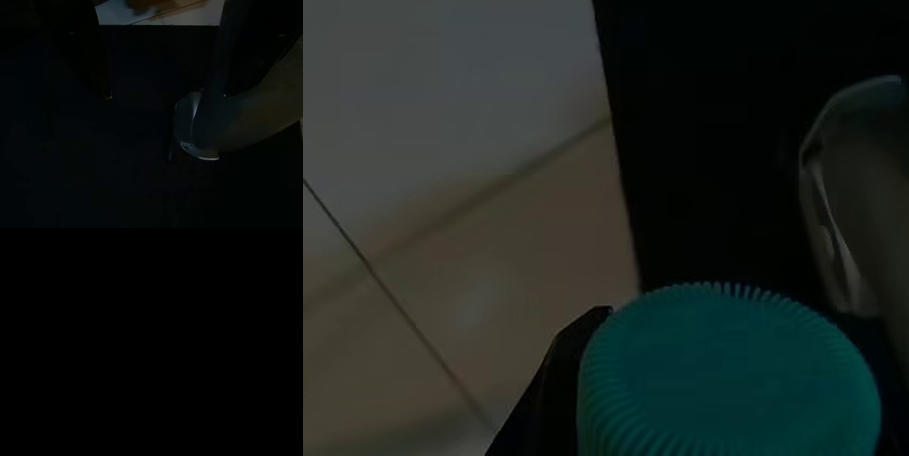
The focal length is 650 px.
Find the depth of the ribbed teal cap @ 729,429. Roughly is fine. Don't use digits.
six centimetres

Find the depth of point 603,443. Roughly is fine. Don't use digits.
six centimetres

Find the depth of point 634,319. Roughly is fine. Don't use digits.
seven centimetres

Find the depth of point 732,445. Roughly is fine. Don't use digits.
six centimetres

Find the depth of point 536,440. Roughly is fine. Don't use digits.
seven centimetres

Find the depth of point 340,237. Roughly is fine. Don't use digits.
seventy-two centimetres

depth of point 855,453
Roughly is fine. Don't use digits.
six centimetres

